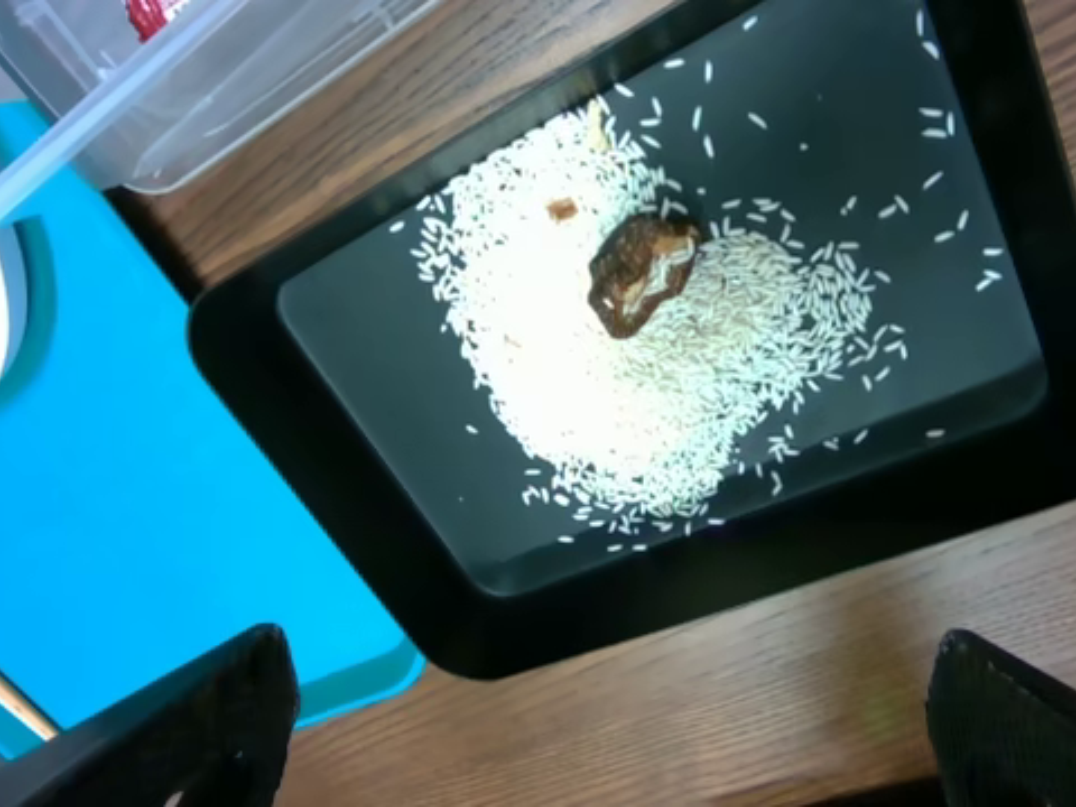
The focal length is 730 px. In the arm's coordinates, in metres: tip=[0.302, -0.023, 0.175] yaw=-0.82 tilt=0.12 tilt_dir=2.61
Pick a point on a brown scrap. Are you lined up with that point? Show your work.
Brown scrap: pixel (642, 265)
Going straight down, the gripper lands at: (667, 285)
Offset right in the image ≈ -0.008 m
Offset up in the image ≈ 0.009 m
Image right, in the arm's axes = (cos(yaw), sin(yaw)) = (cos(-0.82), sin(-0.82)) = (0.682, -0.731)
Image up, in the arm's axes = (-sin(yaw), cos(yaw)) = (0.731, 0.682)
Move = offset right × image right + offset up × image up = -0.008 × (0.682, -0.731) + 0.009 × (0.731, 0.682) = (0.001, 0.012) m
New position = tip + move = (0.302, -0.023) + (0.001, 0.012) = (0.303, -0.011) m
Length of the move = √(0.001² + 0.012²) = 0.012 m
Lined up (within 0.02 m)? 0.012 < 0.02, so yes
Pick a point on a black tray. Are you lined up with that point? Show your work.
Black tray: pixel (1063, 438)
Going straight down, the gripper lands at: (667, 285)
Offset right in the image ≈ 0.138 m
Offset up in the image ≈ -0.047 m
Image right, in the arm's axes = (cos(yaw), sin(yaw)) = (cos(-0.82), sin(-0.82)) = (0.682, -0.731)
Image up, in the arm's axes = (-sin(yaw), cos(yaw)) = (0.731, 0.682)
Move = offset right × image right + offset up × image up = 0.138 × (0.682, -0.731) + (-0.047) × (0.731, 0.682) = (0.060, -0.133) m
New position = tip + move = (0.302, -0.023) + (0.060, -0.133) = (0.362, -0.156) m
Length of the move = √(0.060² + (-0.133)²) = 0.146 m
Lined up (within 0.02 m)? 0.146 ≥ 0.02, so no
